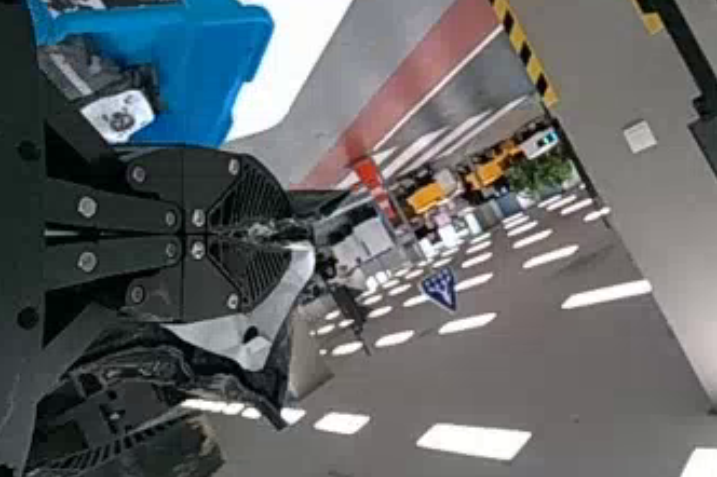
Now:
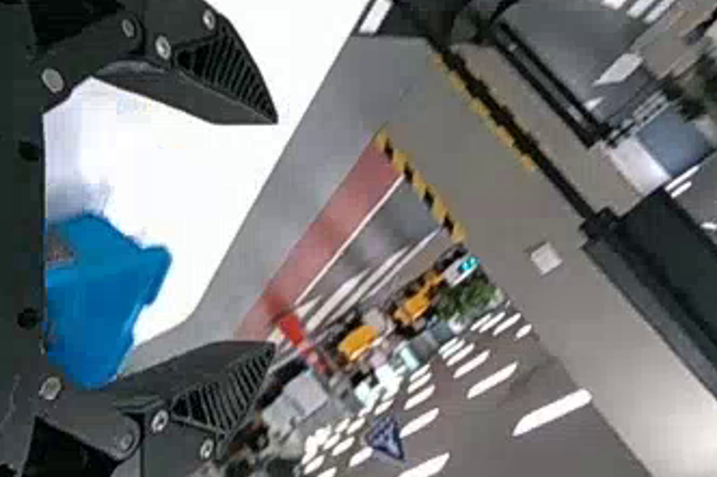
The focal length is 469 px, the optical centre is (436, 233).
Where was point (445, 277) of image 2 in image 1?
[523, 149]
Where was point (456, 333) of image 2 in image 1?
[523, 207]
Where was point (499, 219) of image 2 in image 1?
[600, 86]
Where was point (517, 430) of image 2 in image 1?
[566, 304]
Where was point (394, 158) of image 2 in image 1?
[495, 2]
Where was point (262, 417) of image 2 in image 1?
[332, 251]
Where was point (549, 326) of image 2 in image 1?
[628, 211]
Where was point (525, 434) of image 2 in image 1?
[574, 309]
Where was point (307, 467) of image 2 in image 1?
[367, 300]
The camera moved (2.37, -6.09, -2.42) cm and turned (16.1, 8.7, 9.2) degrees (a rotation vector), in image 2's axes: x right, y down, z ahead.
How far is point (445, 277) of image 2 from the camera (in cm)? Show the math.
In image 1: (523, 149)
Lens distortion: small
Corrected for the turn = (523, 149) rotated by (-16.1, -8.7, -9.2) degrees = (446, 275)
Disparity in y = 275 - 277 = -2 px, too small to triangulate
Depth ~ 972.9 cm
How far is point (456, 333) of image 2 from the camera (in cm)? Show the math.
In image 1: (523, 207)
Lens distortion: small
Corrected for the turn = (523, 207) rotated by (-16.1, -8.7, -9.2) degrees = (457, 332)
Disparity in x = 457 - 456 = 1 px, too small to triangulate
Depth ~ 959.9 cm
